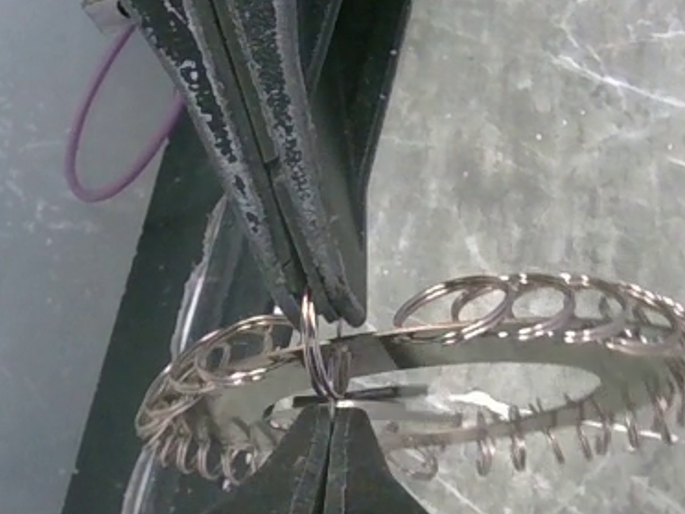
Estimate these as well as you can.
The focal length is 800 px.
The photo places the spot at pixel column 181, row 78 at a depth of 4.8 in.
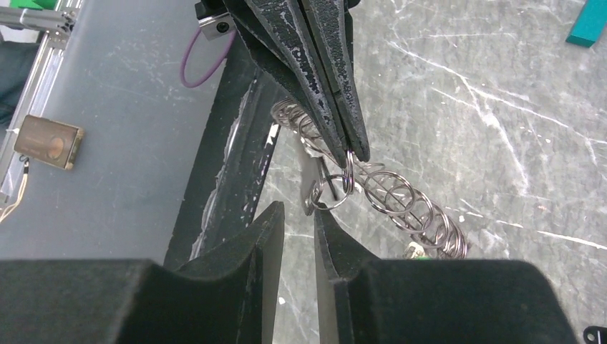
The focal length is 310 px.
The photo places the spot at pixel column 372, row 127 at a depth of 16.1 in.
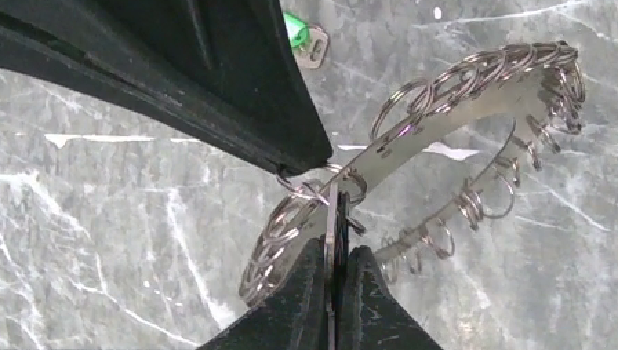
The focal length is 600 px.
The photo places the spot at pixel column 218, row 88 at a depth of 5.6 in.
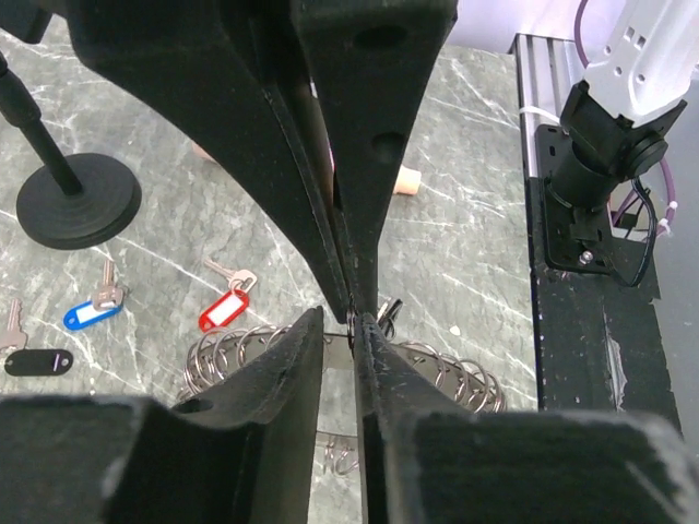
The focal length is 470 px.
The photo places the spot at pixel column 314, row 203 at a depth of 4.4 in.
